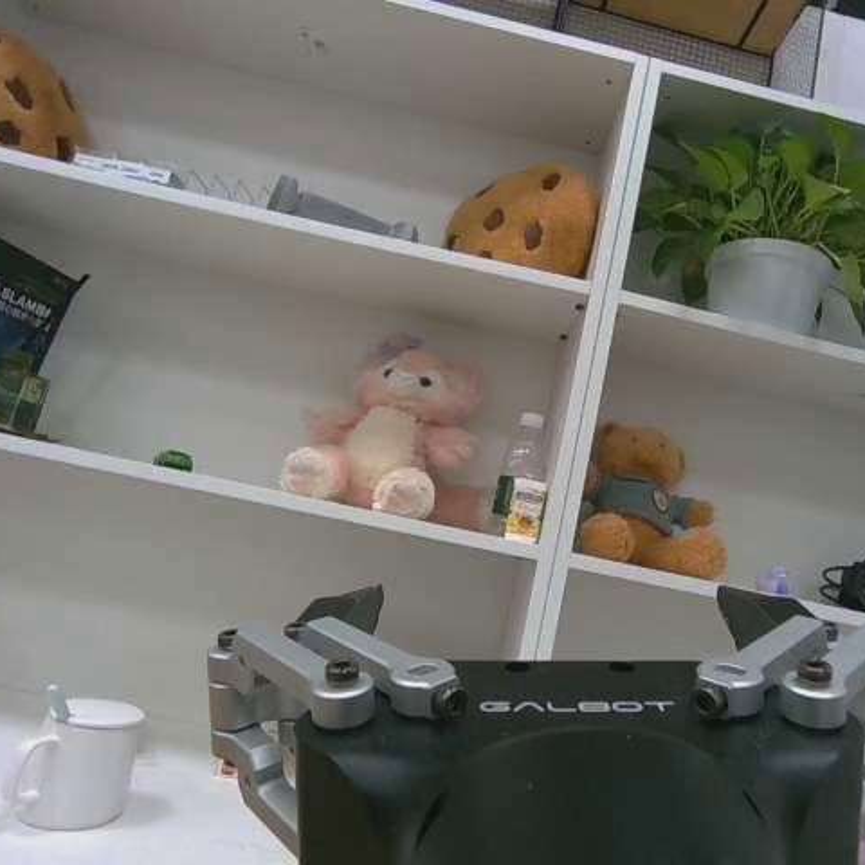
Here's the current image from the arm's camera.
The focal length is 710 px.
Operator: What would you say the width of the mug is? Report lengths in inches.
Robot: approximately 3.9 inches
